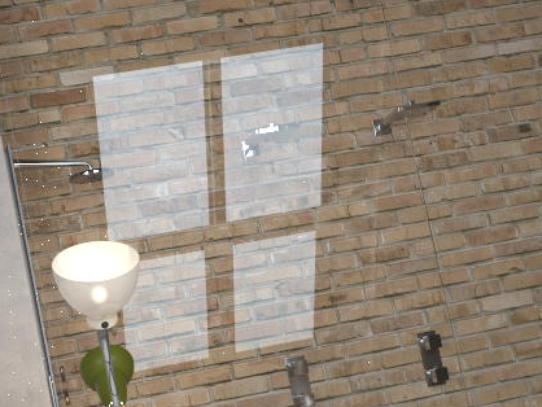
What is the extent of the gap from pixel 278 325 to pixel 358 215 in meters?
0.50

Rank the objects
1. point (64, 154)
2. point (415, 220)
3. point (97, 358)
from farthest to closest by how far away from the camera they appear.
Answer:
point (415, 220), point (64, 154), point (97, 358)

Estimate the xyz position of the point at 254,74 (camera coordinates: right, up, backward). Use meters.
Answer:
(-0.06, 0.46, -4.19)

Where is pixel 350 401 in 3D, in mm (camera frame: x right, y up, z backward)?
(280, -692, -4029)

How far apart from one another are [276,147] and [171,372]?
89 cm

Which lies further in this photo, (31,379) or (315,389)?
(31,379)

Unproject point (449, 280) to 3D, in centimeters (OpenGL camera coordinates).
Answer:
(64, -28, -421)

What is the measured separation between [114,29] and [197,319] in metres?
1.06

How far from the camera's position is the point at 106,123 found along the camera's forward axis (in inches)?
158

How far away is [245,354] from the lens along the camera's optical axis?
397 cm

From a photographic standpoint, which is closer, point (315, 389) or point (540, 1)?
point (315, 389)

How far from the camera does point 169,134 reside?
160 inches

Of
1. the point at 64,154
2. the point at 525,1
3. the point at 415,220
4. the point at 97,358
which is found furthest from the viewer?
the point at 525,1

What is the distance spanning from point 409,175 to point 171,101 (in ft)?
2.95

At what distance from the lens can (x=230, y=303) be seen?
3990 mm

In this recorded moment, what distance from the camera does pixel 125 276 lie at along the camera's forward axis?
330 cm

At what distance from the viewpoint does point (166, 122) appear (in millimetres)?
4068

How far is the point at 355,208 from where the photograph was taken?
13.7 feet

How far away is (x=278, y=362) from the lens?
13.1 feet

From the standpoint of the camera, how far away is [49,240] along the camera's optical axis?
3883 millimetres

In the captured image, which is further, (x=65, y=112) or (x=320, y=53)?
(x=320, y=53)

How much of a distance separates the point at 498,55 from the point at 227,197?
1173 mm

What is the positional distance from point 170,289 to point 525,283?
1.31 meters
